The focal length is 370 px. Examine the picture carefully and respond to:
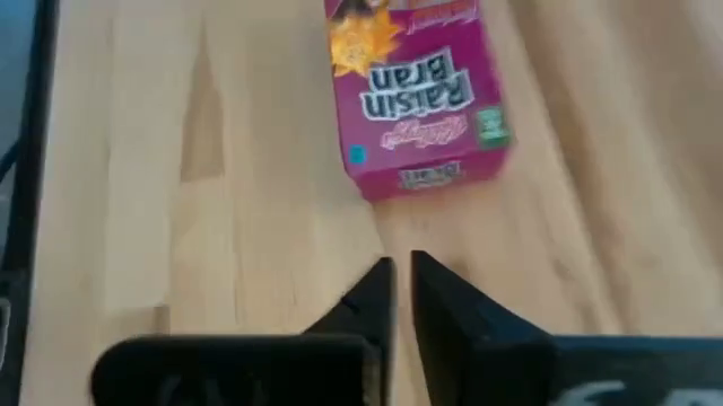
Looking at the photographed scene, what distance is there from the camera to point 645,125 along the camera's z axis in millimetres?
183

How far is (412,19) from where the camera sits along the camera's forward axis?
0.166 m

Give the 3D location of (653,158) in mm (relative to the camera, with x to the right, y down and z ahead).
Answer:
(140, -22, 178)

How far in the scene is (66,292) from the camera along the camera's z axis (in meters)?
0.217

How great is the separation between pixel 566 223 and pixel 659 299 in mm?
50

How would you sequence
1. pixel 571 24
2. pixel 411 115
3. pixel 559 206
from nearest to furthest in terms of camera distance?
pixel 411 115 < pixel 559 206 < pixel 571 24

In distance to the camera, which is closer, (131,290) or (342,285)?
(342,285)

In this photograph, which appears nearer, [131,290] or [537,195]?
[537,195]

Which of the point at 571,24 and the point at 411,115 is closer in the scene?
the point at 411,115

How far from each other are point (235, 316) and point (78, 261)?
0.112 m

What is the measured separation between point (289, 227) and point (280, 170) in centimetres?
3.5

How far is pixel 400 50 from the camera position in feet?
0.538

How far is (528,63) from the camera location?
0.203 metres

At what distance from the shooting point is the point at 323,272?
193 millimetres

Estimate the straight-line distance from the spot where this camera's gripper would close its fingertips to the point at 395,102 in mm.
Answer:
80

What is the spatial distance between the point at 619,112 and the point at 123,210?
28.8cm

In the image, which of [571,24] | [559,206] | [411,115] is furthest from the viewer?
[571,24]

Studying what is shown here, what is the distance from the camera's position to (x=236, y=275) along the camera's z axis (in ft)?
0.659

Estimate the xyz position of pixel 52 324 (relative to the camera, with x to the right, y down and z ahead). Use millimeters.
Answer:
(-185, 71, 213)

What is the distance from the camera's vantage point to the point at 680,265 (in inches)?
6.48

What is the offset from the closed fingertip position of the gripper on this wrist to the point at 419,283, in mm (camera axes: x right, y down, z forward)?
(2, 1, -20)

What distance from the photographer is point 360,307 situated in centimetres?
7.0

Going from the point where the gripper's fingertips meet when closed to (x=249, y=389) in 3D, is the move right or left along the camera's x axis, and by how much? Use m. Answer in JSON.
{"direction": "left", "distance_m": 0.022}

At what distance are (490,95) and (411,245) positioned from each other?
0.081m

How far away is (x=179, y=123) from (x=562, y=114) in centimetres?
22.8

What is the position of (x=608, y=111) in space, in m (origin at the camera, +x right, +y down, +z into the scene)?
(0.125, -0.048, 0.188)

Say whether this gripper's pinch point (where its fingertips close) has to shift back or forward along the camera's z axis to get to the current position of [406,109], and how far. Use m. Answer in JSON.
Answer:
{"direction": "forward", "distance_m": 0.048}
